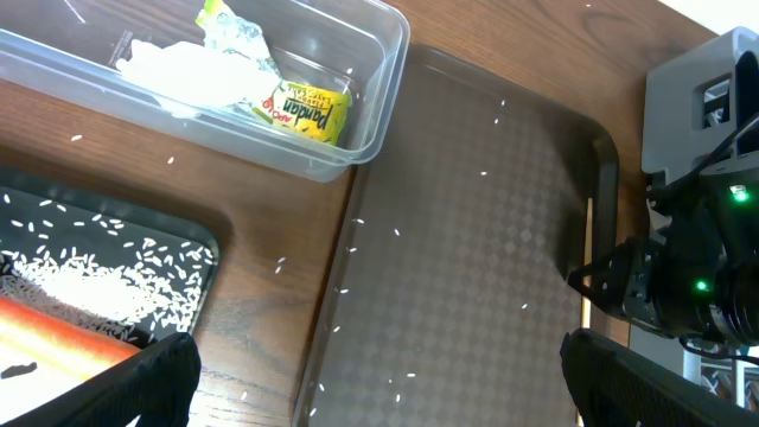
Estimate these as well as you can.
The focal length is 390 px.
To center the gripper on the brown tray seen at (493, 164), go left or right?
right
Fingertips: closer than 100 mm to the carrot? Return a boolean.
false
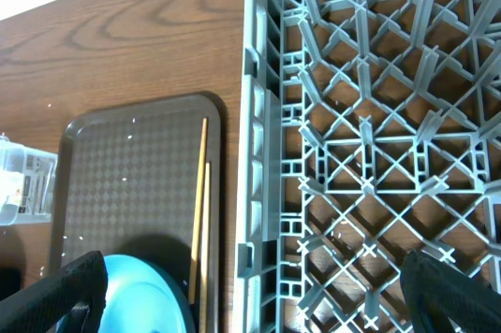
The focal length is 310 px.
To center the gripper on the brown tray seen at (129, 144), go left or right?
left
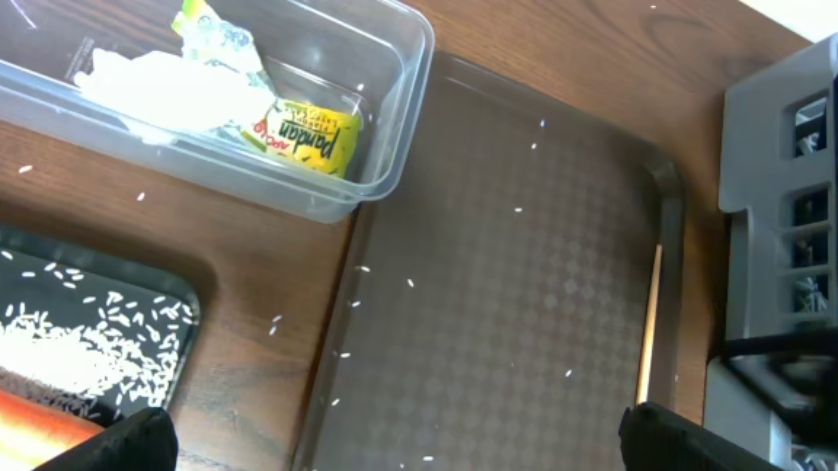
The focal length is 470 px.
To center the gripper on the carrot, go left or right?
left
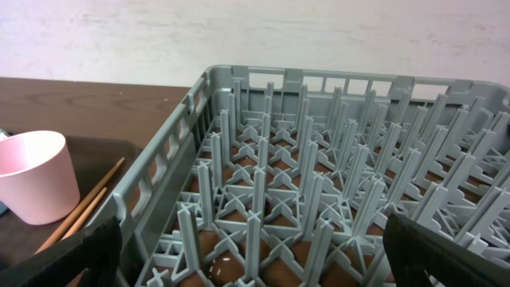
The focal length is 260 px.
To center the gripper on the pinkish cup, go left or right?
left
